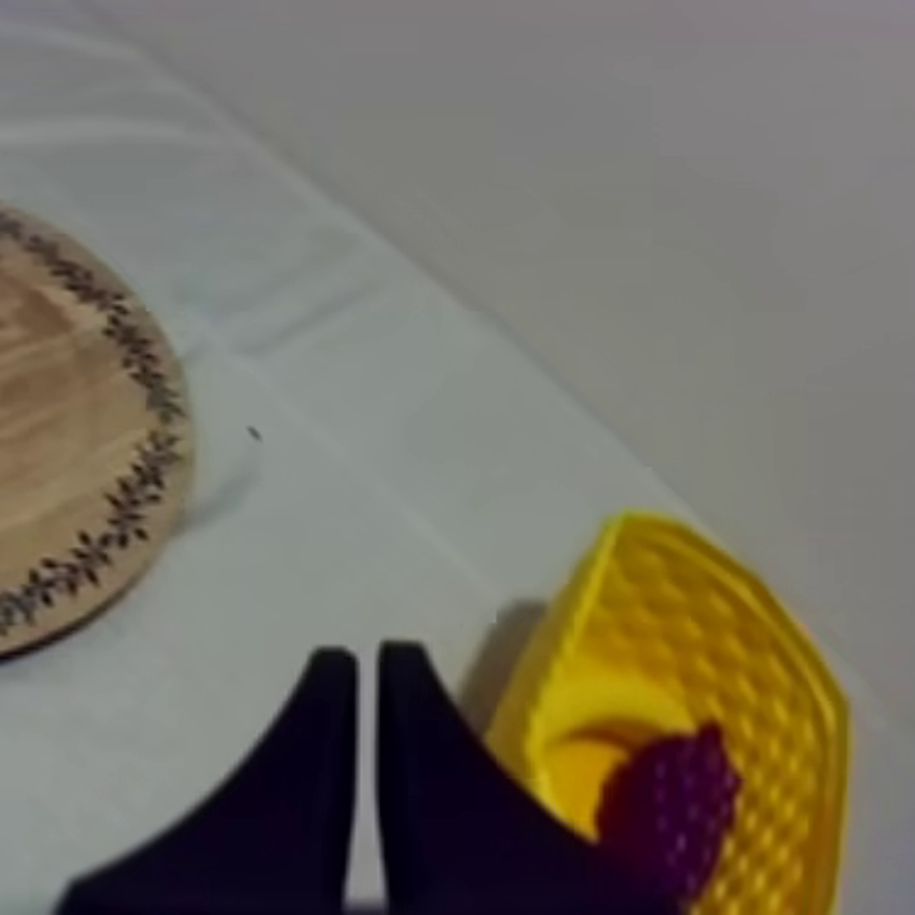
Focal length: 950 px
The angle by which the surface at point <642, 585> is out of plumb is 6 degrees.
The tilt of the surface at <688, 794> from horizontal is 15 degrees.
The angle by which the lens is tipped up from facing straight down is 53 degrees.
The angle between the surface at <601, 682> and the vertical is 80 degrees.
